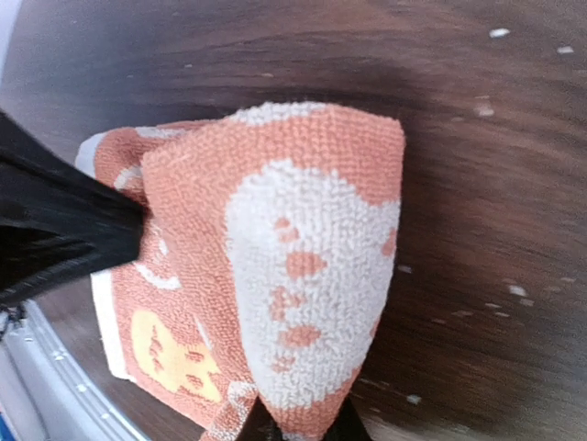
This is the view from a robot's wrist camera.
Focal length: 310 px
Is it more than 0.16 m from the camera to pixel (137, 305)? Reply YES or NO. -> NO
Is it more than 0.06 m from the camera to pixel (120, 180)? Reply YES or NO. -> YES
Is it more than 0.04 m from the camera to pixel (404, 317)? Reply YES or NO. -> YES
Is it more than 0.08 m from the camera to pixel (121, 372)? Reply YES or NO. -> YES
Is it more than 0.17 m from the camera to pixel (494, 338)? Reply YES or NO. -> NO
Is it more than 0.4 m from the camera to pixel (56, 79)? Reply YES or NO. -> NO
